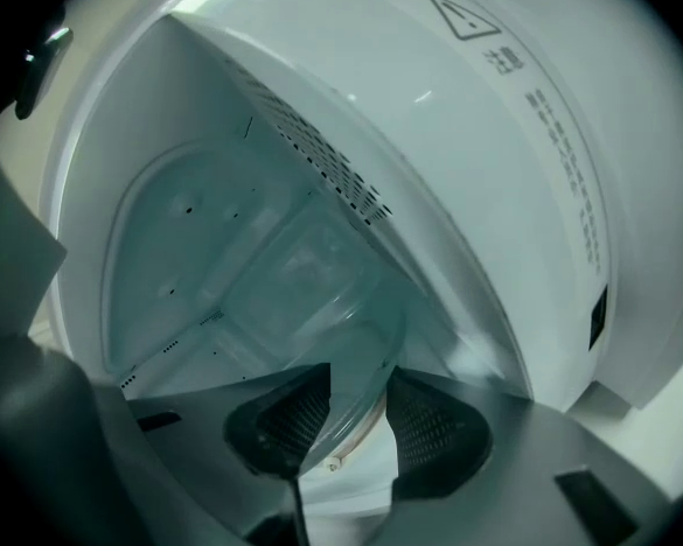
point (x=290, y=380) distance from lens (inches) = 2.9
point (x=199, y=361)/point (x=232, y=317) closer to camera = point (x=199, y=361)
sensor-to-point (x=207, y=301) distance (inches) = 9.1
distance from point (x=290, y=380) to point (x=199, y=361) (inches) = 9.6
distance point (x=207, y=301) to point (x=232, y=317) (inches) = 2.3
